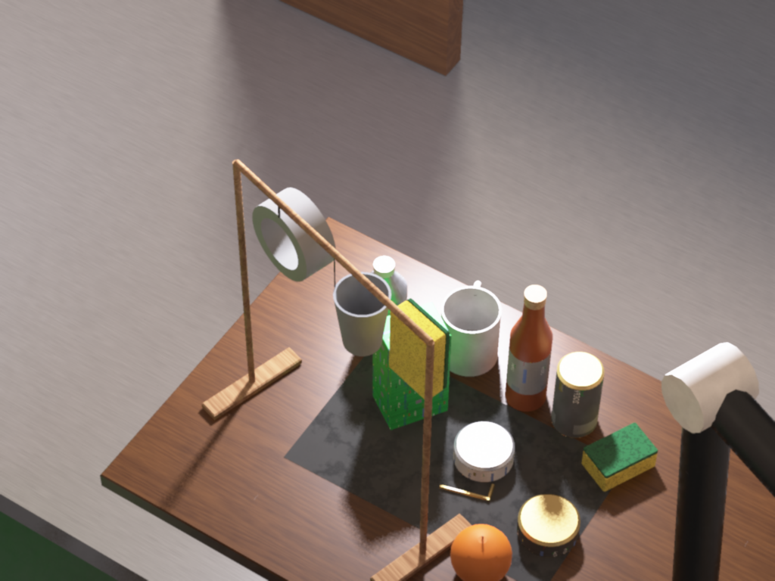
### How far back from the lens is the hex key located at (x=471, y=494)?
2.87 meters

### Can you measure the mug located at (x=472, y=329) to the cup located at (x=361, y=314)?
0.44 meters

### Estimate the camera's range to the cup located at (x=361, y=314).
2.64 meters

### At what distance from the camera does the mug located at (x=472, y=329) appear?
3.05 meters

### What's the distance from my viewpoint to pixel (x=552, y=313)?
4.14 meters

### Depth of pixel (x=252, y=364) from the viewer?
2.94 meters

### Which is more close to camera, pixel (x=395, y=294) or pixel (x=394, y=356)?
pixel (x=394, y=356)

